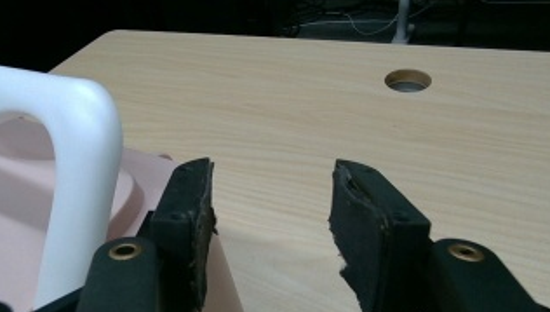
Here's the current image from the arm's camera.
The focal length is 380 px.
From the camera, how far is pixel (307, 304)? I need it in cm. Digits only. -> 26.2
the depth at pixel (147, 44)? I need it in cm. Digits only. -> 61.8
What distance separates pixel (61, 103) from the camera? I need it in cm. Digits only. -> 10.9
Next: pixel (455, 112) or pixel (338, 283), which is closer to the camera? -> pixel (338, 283)
